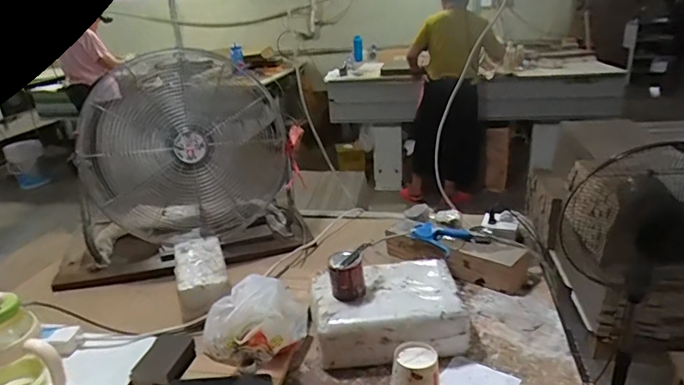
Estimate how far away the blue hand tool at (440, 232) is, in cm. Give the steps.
Edge pixels: (413, 227), (487, 243)
True size parallel to the image plane: about 17.5 cm
Size in pixels = sqrt((487 - 413)^2 + (243 - 227)^2) = 76 px
Focal length: about 470 px
Depth = focal length * true size / size in pixels = 470 * 17.5 / 76 = 108.2 cm
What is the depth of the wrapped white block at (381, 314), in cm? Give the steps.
Edge pixels: (314, 331), (468, 312)
True size parallel to the image plane: about 30.0 cm
Size in pixels = sqrt((468 - 314)^2 + (331 - 312)^2) = 155 px
Depth = focal length * true size / size in pixels = 470 * 30.0 / 155 = 91.0 cm
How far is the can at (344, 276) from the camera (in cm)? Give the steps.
Edge pixels: (346, 250), (346, 301)
True size parallel to the image plane: about 9.6 cm
Size in pixels = 301 - 250 = 51 px
Depth = focal length * true size / size in pixels = 470 * 9.6 / 51 = 88.5 cm
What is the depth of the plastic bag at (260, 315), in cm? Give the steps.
Edge pixels: (205, 321), (308, 321)
True size parallel to the image plane: about 19.3 cm
Size in pixels = 308 - 205 = 103 px
Depth = focal length * true size / size in pixels = 470 * 19.3 / 103 = 88.1 cm
